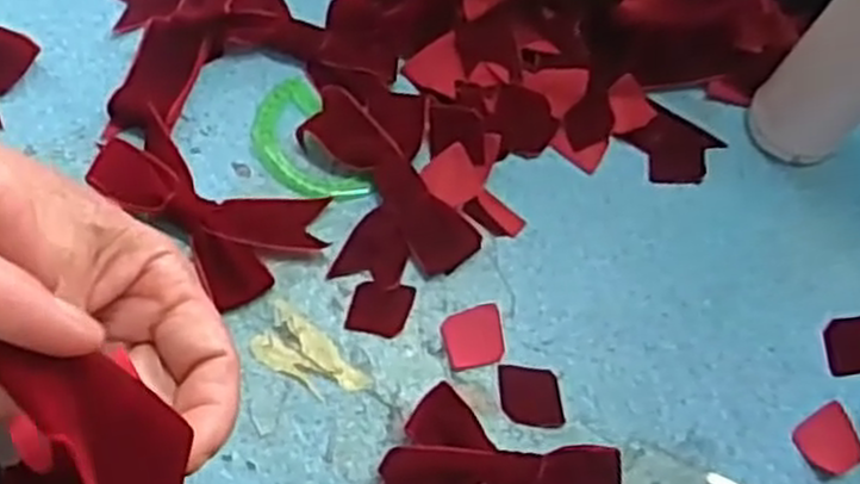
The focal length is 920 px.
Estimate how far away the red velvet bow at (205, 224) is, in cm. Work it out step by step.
Edges: (95, 156), (323, 249)
True size ≈ 14.4 cm
Size in the image = √((323 - 95)² + (249 - 156)²) = 246 px
Depth = focal length × true size / size in the image = 920 × 14.4 / 246 = 53.9 cm
